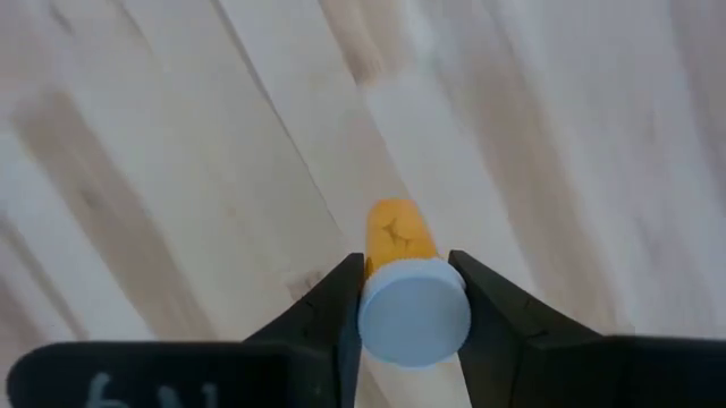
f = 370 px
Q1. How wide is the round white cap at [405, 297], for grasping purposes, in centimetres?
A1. 2.5

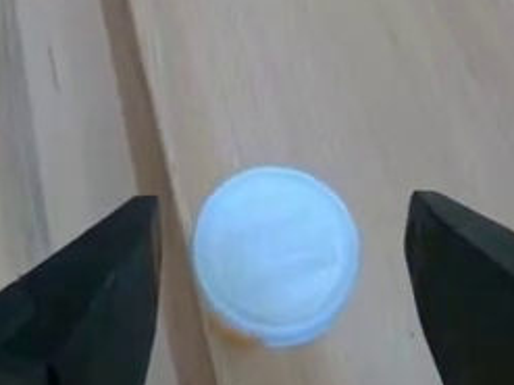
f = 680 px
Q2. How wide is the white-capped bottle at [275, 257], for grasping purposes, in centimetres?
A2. 2.6

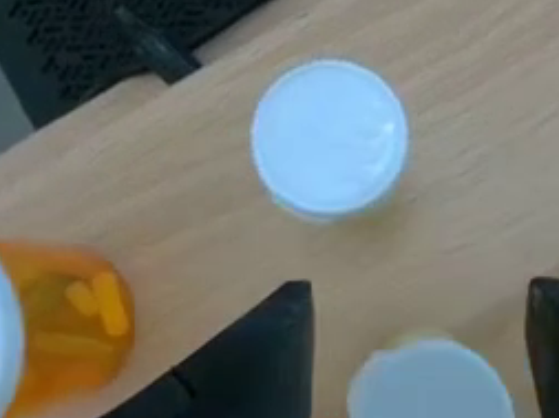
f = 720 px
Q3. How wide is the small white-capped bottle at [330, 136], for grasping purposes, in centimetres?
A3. 2.6

